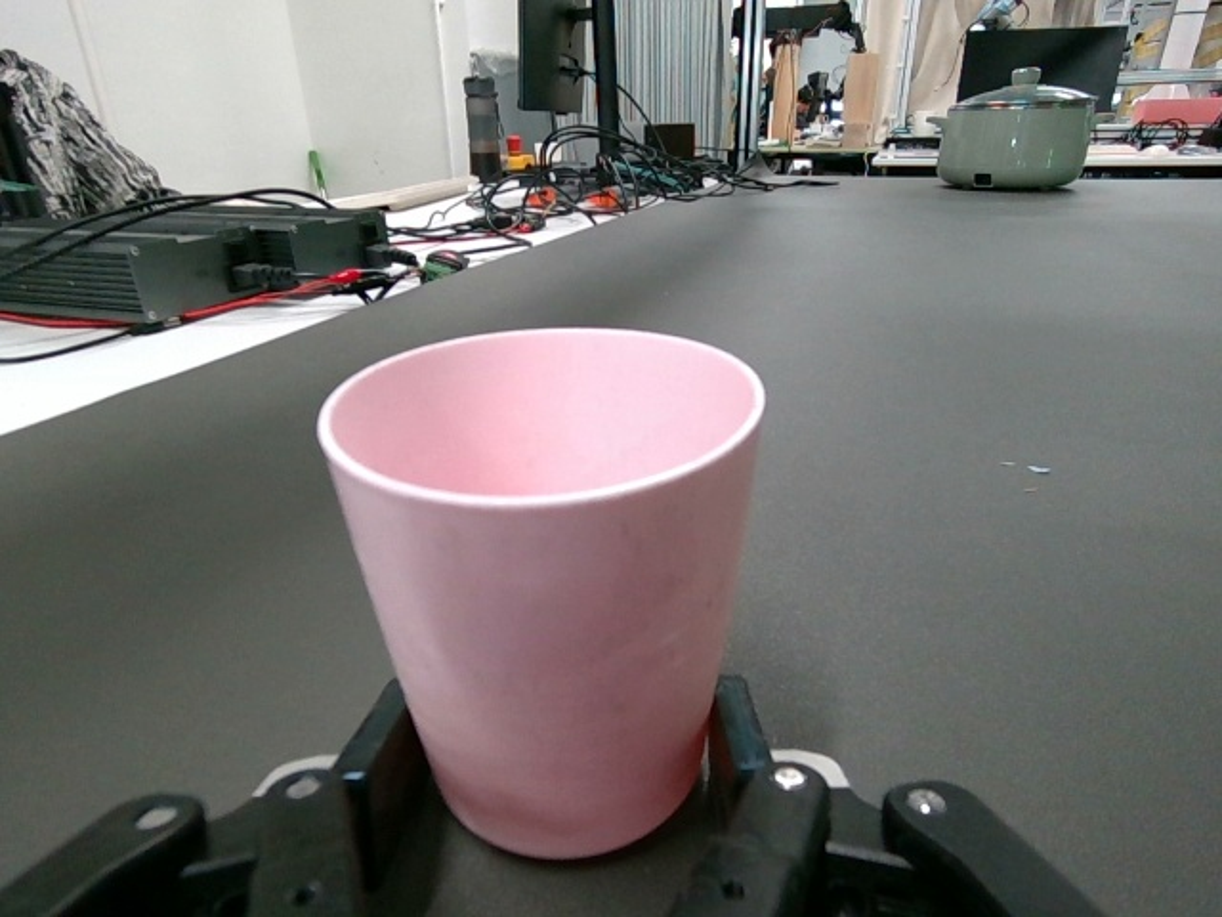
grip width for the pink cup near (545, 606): 0.06m
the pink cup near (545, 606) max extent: 0.10m
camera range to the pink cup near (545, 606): 0.10m
